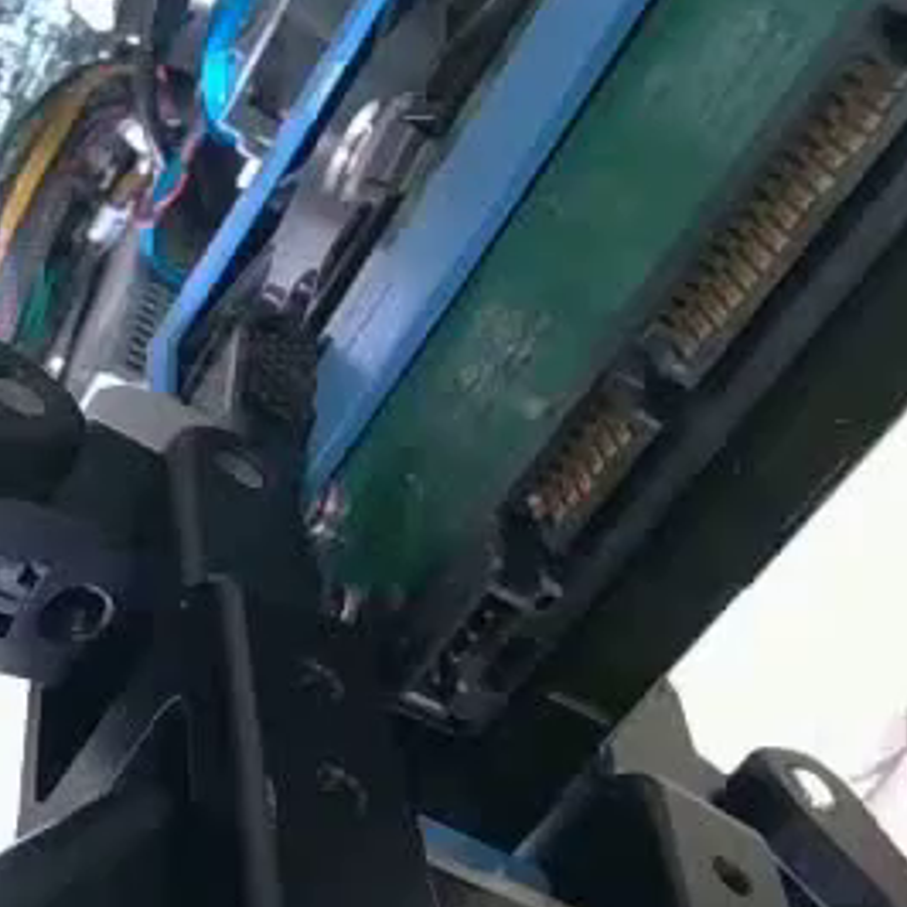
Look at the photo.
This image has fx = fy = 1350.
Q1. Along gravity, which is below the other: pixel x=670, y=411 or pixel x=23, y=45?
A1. pixel x=23, y=45

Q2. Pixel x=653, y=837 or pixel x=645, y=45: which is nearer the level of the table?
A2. pixel x=645, y=45

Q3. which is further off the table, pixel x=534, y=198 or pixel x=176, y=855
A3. pixel x=176, y=855

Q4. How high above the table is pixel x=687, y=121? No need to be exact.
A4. 32 centimeters

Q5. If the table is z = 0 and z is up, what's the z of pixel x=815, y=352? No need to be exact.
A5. 34 centimeters

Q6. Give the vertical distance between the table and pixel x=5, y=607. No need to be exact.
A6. 33 centimeters

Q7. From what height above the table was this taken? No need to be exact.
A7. 42 centimeters

